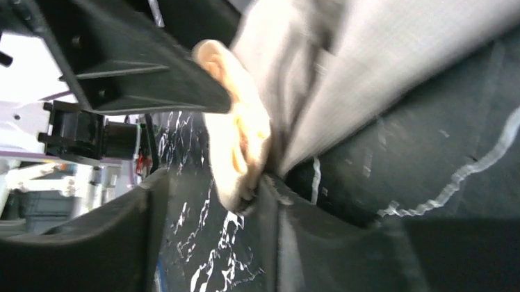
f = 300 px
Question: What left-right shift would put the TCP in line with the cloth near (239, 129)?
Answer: Something like 13 mm to the right.

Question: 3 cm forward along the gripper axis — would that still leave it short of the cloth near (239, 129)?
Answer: No.

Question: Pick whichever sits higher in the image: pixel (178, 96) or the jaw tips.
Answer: Pixel (178, 96) is higher in the image.

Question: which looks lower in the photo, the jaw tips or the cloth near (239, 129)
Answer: In the photo, the jaw tips appear lower than the cloth near (239, 129).

